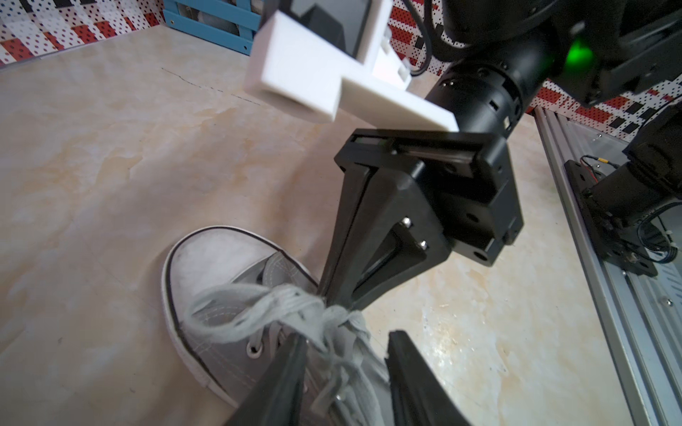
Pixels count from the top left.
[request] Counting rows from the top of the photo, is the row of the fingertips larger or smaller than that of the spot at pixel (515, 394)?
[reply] smaller
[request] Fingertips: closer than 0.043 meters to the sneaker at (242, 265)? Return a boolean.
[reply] false
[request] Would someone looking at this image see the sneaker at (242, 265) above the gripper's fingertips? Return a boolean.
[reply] true
